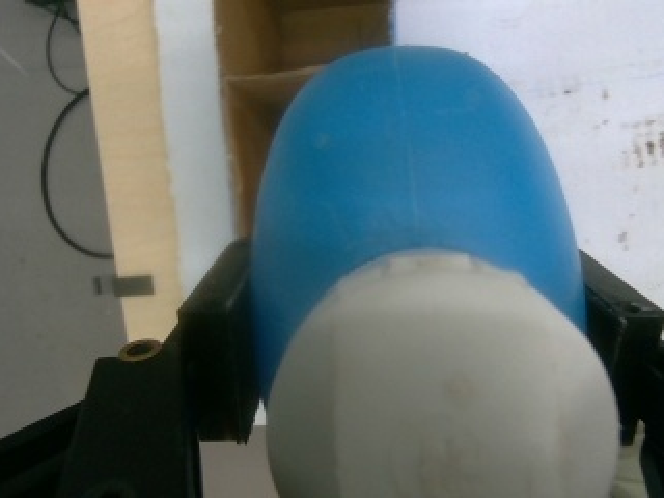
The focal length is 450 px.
The cap at pixel [440, 378] is how far from the camera, in centimetres? 5.3
Which is the more faraway one, the spot at [223, 34] or the spot at [656, 196]? spot at [656, 196]
What's the z-distance of the spot at [169, 357] from the camera, in centimetres? 7.2
Can you estimate how far the cap at pixel [440, 378] is from the spot at [169, 357], in centimetres? 4.3
